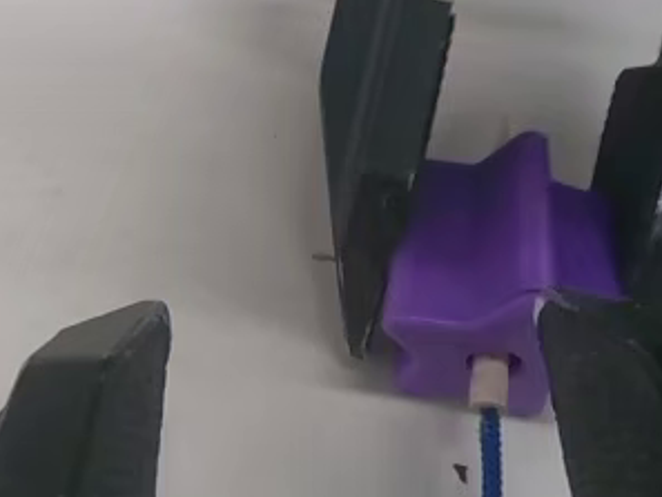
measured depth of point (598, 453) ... 0.082 m
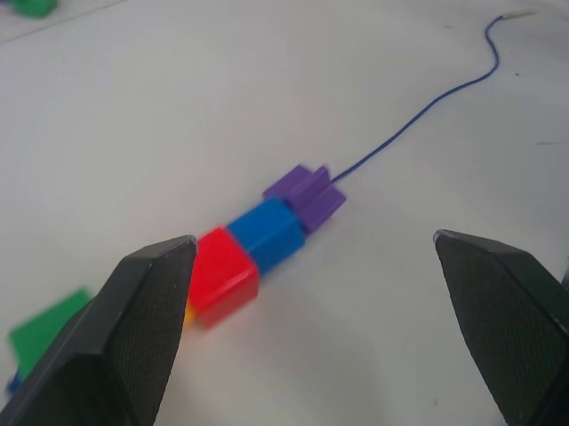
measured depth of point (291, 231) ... 0.178 m
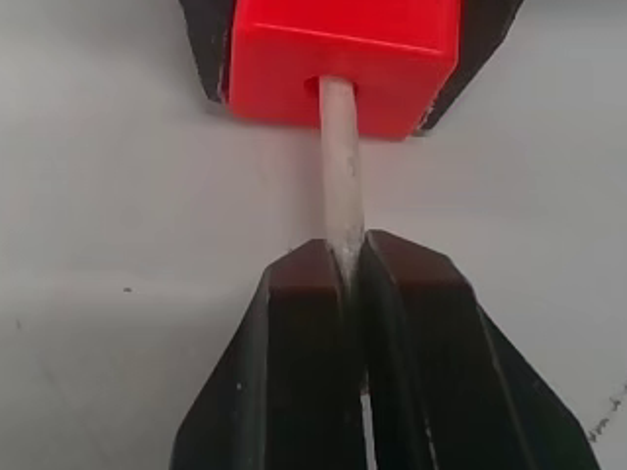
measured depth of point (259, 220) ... 0.116 m
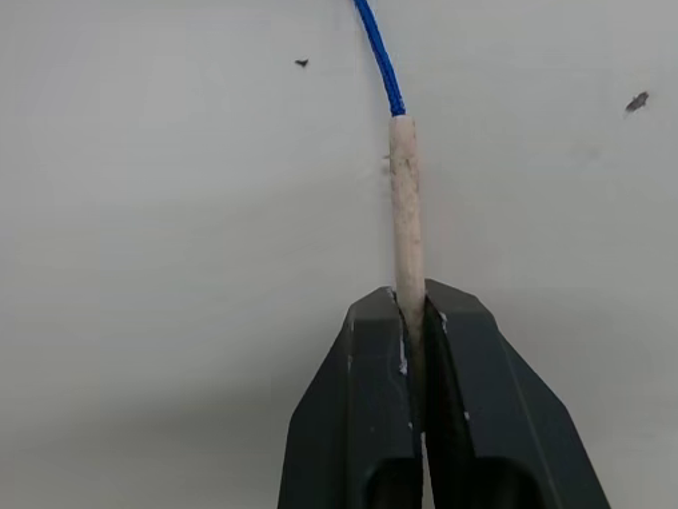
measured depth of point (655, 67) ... 0.122 m
